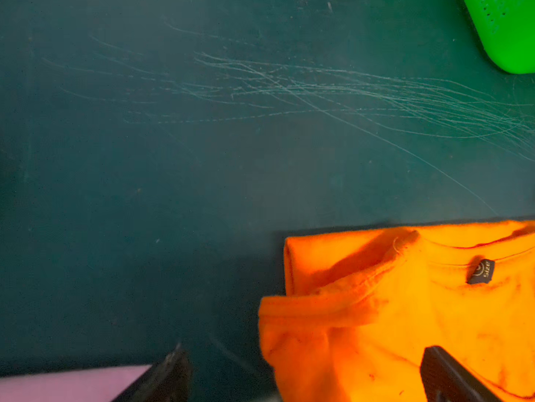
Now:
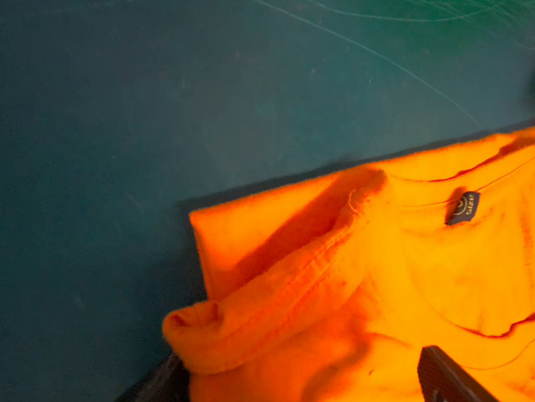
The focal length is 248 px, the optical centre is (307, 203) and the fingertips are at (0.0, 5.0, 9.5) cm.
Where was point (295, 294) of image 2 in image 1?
[353, 299]
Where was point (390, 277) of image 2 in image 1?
[419, 313]
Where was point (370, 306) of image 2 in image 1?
[402, 331]
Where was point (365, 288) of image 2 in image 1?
[402, 314]
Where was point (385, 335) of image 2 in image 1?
[413, 359]
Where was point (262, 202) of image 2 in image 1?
[332, 239]
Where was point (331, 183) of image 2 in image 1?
[378, 234]
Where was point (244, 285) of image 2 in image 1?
[315, 290]
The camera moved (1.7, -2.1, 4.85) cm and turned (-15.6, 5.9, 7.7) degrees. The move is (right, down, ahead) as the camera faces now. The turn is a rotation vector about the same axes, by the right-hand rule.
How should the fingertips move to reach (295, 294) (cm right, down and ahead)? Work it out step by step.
Match in image 1: (353, 299)
Lens distortion: small
Without the rotation = (353, 299) rotated by (15.6, -5.9, -7.7) degrees = (332, 222)
Shift in y = 222 - 294 = -72 px
Pixels from centre = 222 - 203 = 19 px
Depth = (focal length * move down - pixels from centre * move ahead) / shift = (248 * (-2.1) - 19 * 4.85) / (-72) = (-520.8 - 92.15) / (-72) = -612.95 / (-72) = 8.5 cm
Right of the camera: about -0.4 cm
Down from the camera: about 2.9 cm
From the fingertips = (right, down, depth) - fingertips = (-0.4, 2.9, 8.5) - (0.0, 5.0, 9.5) = (-0.4, -2.1, -1.0) cm
Is that point where the fingertips would close? no
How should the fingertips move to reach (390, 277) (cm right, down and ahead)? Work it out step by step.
Match in image 1: (419, 313)
Lens distortion: small
Without the rotation = (419, 313) rotated by (15.6, -5.9, -7.7) degrees = (391, 224)
Shift in y = 224 - 277 = -53 px
Pixels from centre = 224 - 203 = 21 px
Depth = (focal length * move down - pixels from centre * move ahead) / shift = (248 * (-2.1) - 21 * 4.85) / (-53) = (-520.8 - 101.85) / (-53) = -622.65 / (-53) = 11.7 cm
Right of the camera: about 4.0 cm
Down from the camera: about 3.3 cm
From the fingertips = (right, down, depth) - fingertips = (4.0, 3.3, 11.7) - (0.0, 5.0, 9.5) = (4.0, -1.7, 2.2) cm
Is that point where the fingertips would close? no
